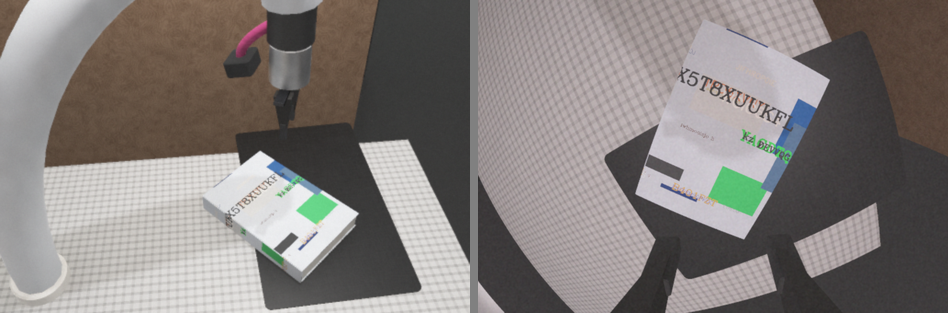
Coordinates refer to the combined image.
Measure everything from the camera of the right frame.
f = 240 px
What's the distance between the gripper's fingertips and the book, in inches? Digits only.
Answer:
7.0
